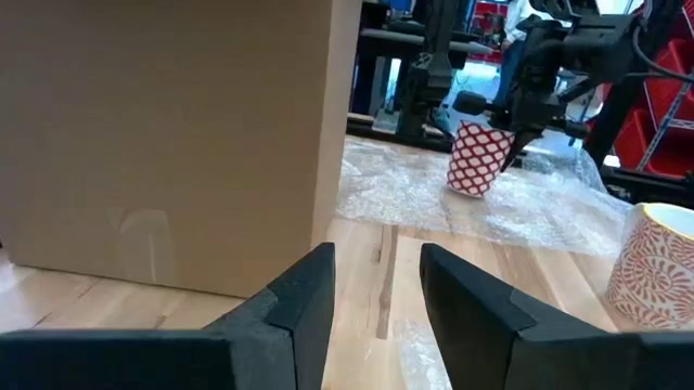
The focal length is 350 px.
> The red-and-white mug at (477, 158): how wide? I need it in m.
0.077
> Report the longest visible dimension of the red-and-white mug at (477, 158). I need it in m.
0.113
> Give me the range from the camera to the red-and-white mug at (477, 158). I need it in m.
0.524
